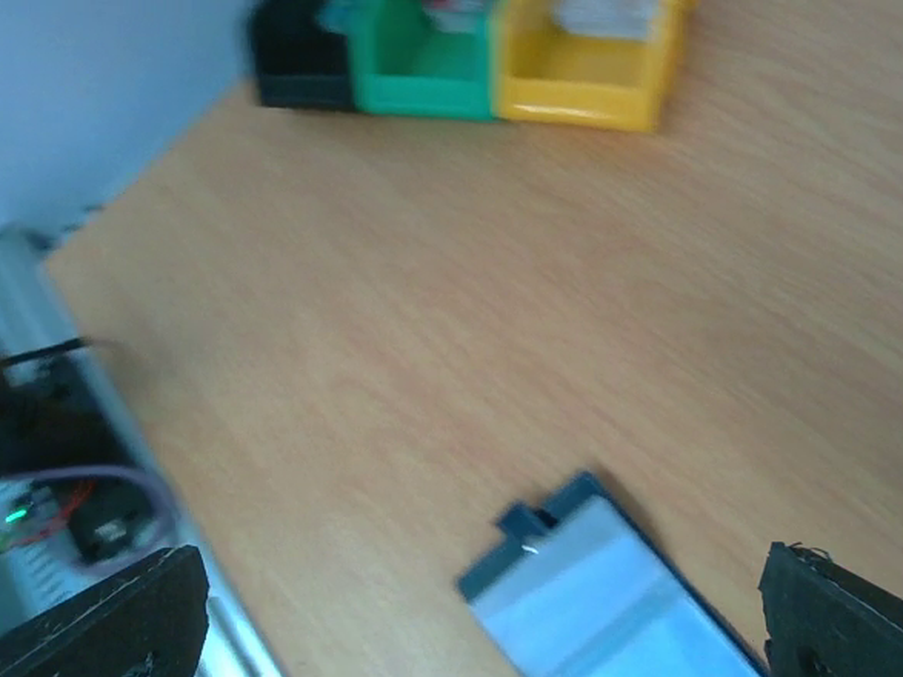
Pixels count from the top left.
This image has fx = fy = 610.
For the edge-on card holder at (597, 622) versus the yellow bin at (600, 96) in the camera frame, the vertical direction is down.
Horizontal side of the edge-on card holder at (597, 622) where the fingertips appear: left
To avoid the yellow bin at (600, 96), the gripper should sidestep left.
